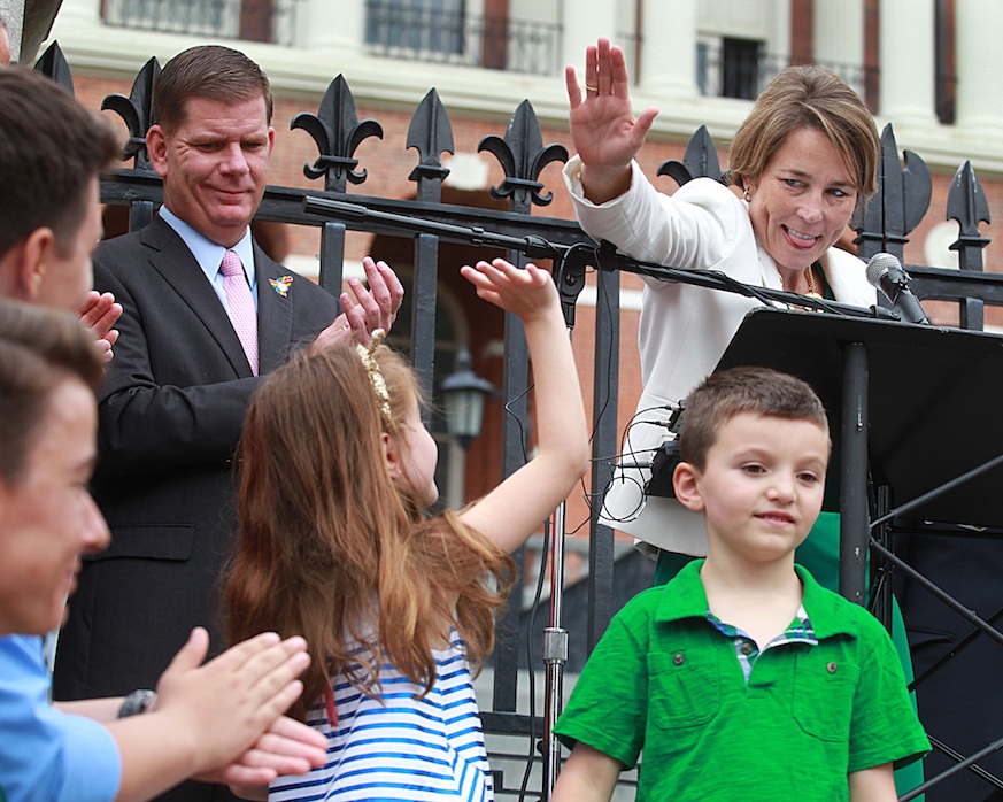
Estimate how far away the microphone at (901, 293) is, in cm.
282.0
